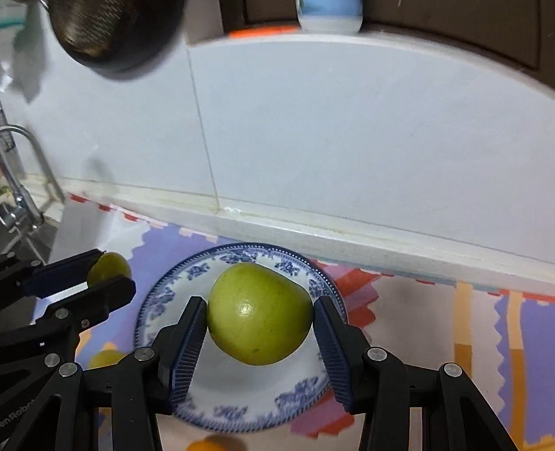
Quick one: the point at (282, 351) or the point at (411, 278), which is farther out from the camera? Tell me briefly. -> The point at (411, 278) is deeper.
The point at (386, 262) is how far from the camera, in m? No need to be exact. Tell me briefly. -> Approximately 0.29 m.
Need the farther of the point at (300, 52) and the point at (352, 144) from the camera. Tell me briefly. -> The point at (352, 144).
